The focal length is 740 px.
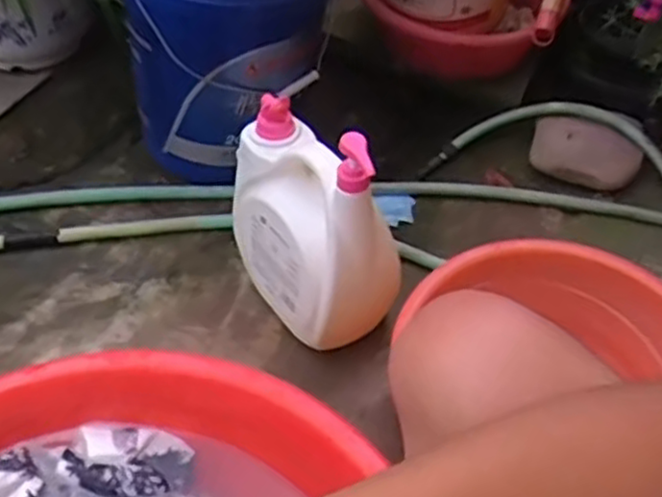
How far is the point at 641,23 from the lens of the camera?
99.3cm

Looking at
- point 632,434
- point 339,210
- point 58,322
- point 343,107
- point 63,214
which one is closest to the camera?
point 632,434

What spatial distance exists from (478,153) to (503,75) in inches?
5.61

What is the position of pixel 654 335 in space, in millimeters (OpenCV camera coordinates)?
(382, 103, 860)

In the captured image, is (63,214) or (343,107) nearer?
(63,214)

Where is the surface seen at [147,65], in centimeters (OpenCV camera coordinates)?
(-25.6, -25.5, 102.7)

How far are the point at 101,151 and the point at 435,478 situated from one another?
1.024 meters

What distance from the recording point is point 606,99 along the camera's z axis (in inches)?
44.80

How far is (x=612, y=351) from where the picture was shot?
88.7cm

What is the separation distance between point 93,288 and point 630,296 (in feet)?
2.297

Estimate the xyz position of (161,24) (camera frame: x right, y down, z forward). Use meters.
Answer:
(-0.215, -0.285, 0.931)

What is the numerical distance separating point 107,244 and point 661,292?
2.429ft

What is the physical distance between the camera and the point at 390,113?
53.88 inches

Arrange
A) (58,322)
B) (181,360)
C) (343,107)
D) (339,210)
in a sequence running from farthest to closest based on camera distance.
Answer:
(343,107) → (58,322) → (339,210) → (181,360)

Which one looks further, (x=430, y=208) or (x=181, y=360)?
(x=430, y=208)

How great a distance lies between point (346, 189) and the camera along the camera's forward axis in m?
0.785

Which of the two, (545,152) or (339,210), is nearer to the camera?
(339,210)

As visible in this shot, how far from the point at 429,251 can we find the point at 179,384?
0.458 meters

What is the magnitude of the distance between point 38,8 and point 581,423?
1.145 metres

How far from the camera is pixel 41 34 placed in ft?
4.000

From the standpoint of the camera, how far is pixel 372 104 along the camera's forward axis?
4.479 ft

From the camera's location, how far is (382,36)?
4.120ft

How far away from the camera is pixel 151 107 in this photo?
1092 millimetres
